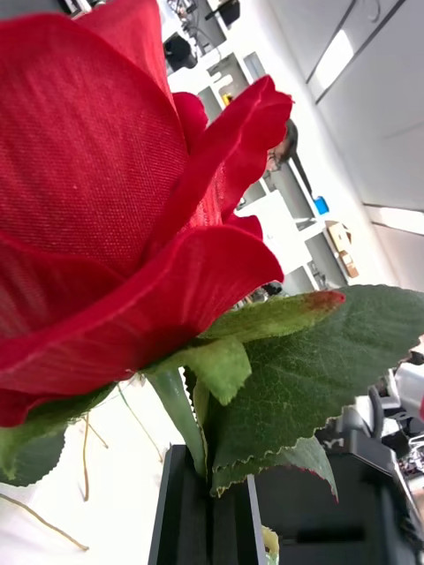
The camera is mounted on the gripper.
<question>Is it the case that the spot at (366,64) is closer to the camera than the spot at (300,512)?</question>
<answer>No</answer>
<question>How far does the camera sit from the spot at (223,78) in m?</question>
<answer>5.22 m</answer>
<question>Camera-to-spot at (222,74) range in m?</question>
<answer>5.22 m</answer>
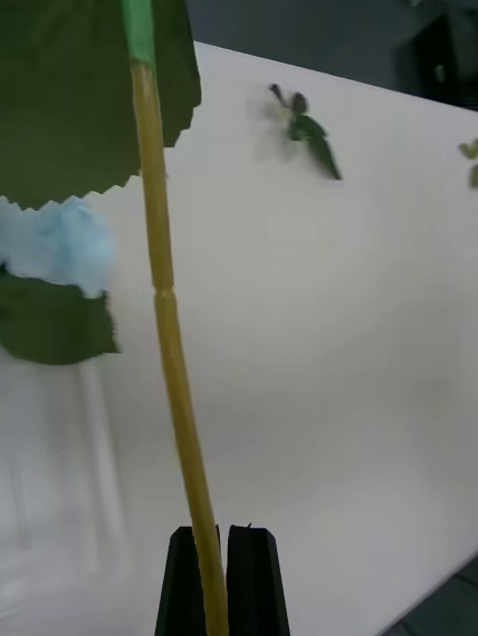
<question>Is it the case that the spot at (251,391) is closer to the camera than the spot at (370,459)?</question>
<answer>Yes</answer>
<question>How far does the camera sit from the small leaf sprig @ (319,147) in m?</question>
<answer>0.59 m</answer>
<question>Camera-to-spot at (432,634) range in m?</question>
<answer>1.66 m</answer>
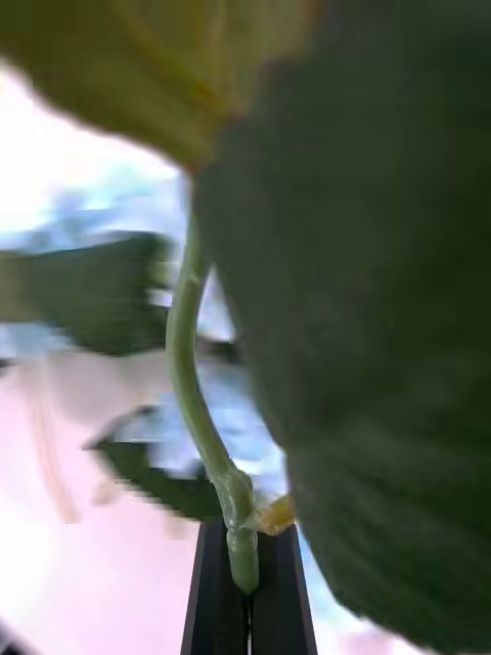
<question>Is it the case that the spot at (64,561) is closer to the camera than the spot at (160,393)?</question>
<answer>No</answer>
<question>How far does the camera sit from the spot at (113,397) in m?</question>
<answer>0.35 m</answer>
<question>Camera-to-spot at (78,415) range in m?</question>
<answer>0.37 m</answer>
